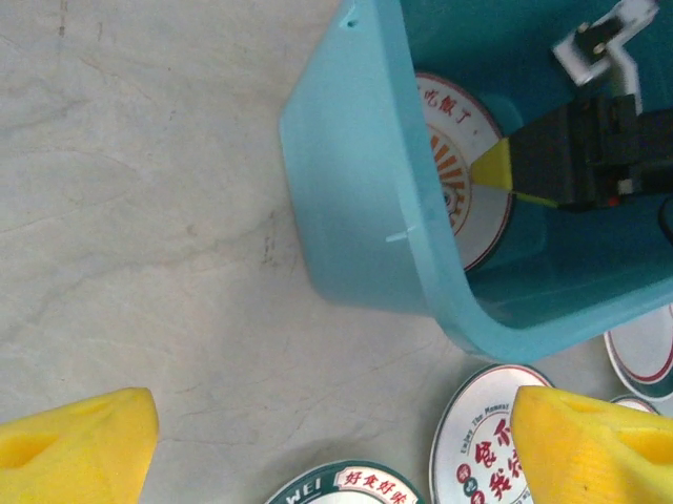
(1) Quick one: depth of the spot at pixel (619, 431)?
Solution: 70mm
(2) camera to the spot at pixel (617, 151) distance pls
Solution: 243mm
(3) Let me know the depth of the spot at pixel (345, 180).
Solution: 231mm
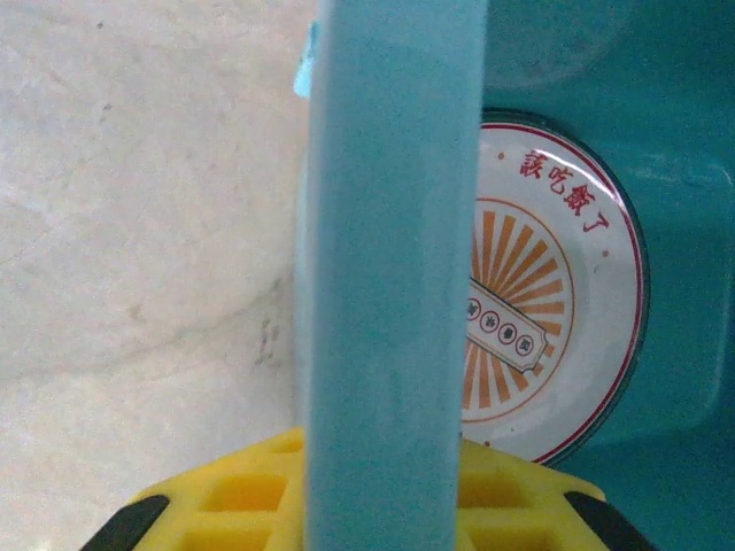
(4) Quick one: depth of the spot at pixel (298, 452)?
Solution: 79mm
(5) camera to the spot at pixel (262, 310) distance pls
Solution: 214mm
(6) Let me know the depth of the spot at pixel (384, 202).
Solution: 50mm
